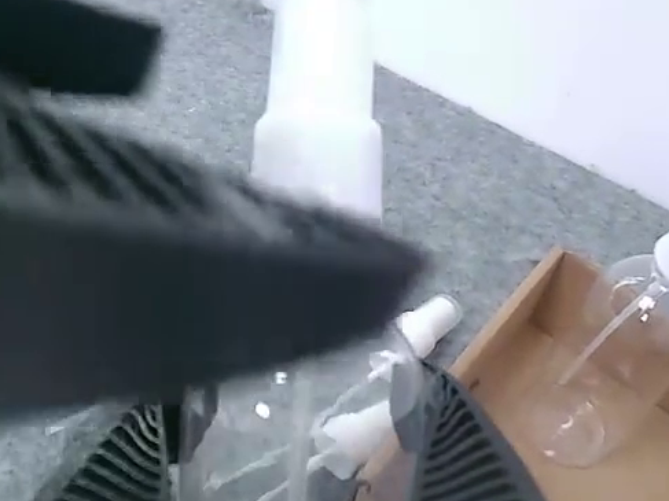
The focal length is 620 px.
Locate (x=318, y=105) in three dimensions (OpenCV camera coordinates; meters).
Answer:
(-0.003, -0.025, 0.108)

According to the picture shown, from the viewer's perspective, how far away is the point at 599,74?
0.471 m

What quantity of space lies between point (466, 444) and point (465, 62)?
475 millimetres

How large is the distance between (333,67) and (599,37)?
0.417 meters

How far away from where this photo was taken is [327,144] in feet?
0.351

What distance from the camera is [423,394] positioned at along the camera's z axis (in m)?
0.112

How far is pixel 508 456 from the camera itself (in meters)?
0.096

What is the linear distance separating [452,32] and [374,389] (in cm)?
46.7

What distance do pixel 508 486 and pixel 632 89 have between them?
0.449 m

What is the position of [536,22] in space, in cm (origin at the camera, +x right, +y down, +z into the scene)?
(15.4, -17.4, 47.8)

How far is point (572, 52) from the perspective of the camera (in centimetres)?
47.4

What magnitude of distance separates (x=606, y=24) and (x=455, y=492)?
447 mm

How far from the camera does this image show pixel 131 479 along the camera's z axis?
3.60 inches

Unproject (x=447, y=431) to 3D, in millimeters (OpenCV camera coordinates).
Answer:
(19, 30, 104)

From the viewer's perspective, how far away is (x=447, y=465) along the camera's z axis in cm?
9.7

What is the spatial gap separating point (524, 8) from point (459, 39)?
58mm

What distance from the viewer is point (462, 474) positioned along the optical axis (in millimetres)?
95

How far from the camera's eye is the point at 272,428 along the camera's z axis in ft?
0.341
